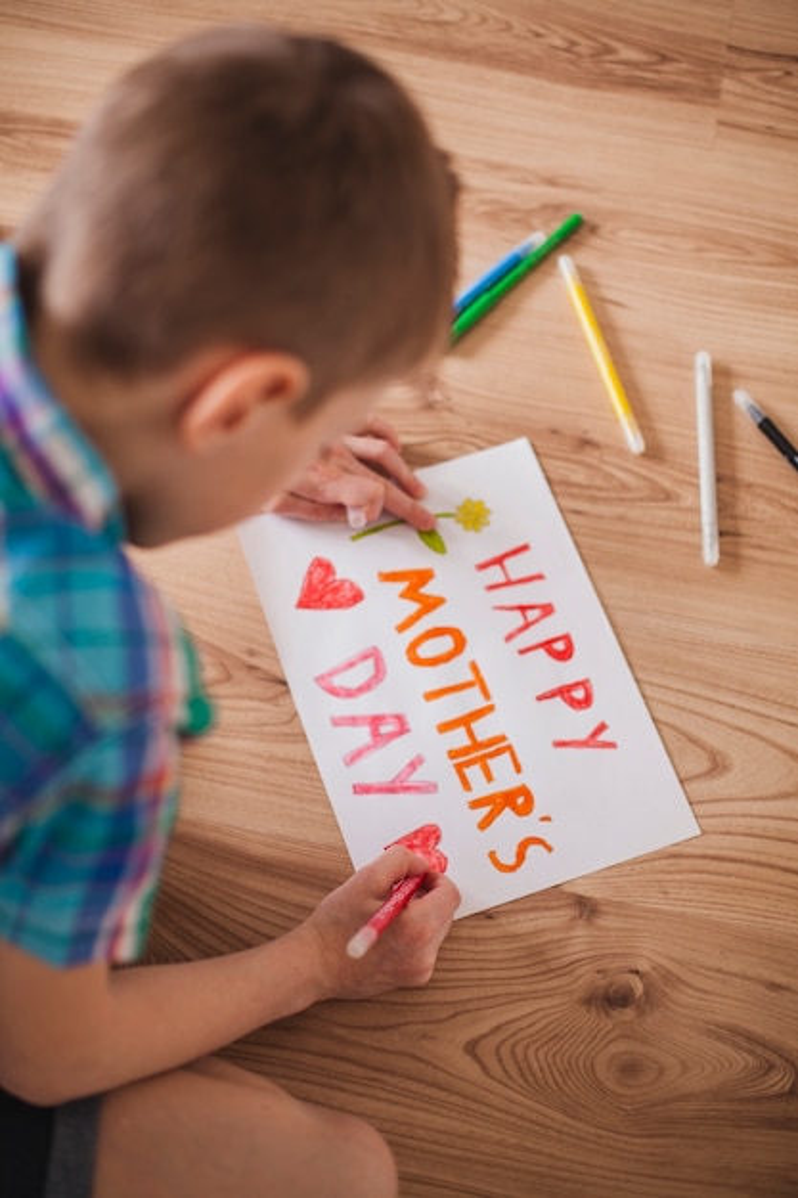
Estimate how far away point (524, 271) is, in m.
0.872
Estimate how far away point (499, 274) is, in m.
0.865
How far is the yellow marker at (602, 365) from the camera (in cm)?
85.2
